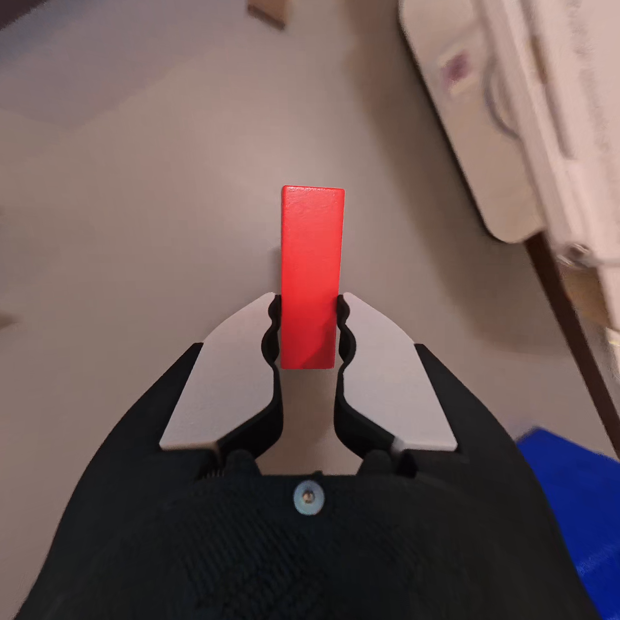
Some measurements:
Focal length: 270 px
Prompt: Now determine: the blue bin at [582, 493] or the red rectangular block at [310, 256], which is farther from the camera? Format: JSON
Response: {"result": "blue bin"}

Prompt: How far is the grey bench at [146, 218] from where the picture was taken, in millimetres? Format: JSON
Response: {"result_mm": 201}

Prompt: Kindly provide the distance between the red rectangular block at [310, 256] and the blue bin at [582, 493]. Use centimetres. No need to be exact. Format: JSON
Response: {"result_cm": 29}

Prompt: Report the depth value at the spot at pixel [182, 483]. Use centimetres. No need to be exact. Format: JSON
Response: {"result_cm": 6}

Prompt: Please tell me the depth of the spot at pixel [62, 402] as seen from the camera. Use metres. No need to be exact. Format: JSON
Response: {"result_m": 0.21}

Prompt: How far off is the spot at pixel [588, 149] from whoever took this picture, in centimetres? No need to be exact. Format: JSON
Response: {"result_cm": 12}

